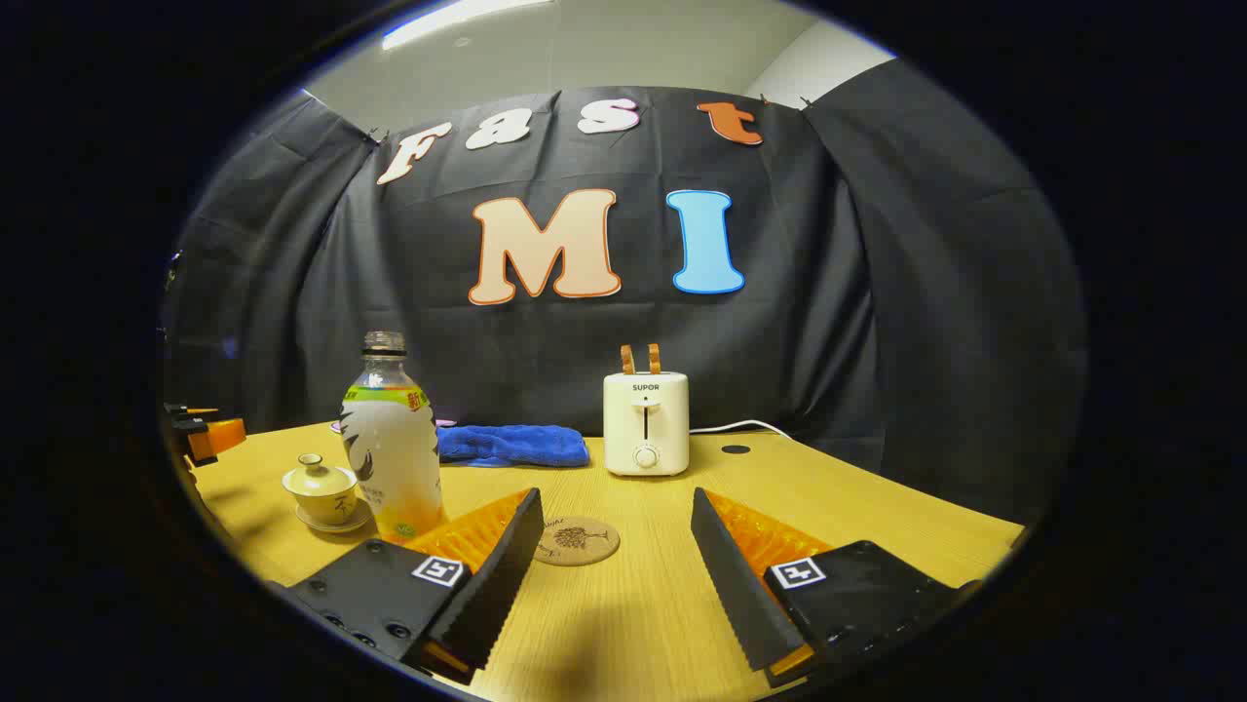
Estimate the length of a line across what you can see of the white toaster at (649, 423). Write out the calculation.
True span ~ 13.4 cm
Endpoints: (603, 424), (688, 423)
Apparent span = sqrt((688 - 603)**2 + (424 - 423)**2) = 85 px
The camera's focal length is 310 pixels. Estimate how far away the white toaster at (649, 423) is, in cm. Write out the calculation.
Distance = focal length * true span / apparent span = 310 * 13.4 / 85 = 48.9 cm
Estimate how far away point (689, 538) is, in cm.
26.9
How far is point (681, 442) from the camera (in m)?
0.45
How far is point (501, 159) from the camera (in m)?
0.78
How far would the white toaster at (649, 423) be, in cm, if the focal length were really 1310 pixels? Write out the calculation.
Distance = focal length * true span / apparent span = 1310 * 13.4 / 85 = 206.5 cm
